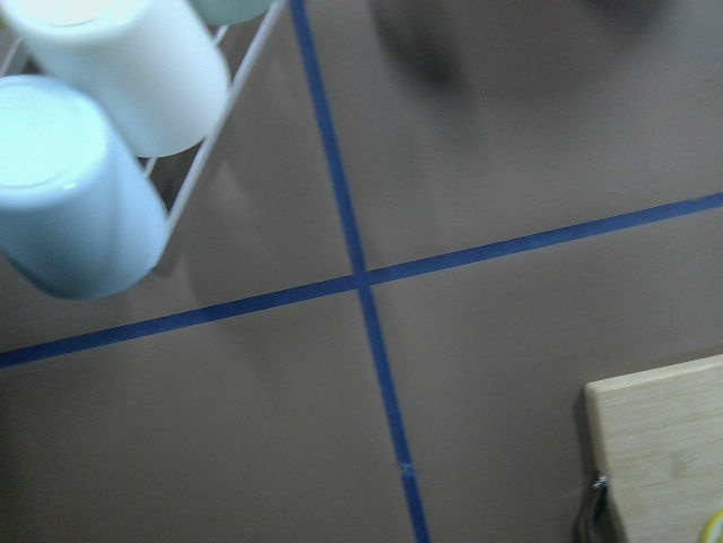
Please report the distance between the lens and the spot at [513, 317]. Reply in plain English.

Close to 360 mm.

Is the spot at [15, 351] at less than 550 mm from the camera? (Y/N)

Y

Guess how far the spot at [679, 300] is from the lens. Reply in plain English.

364 mm or so.

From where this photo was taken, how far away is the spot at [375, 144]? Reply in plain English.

The camera is 348 mm from the spot at [375, 144].

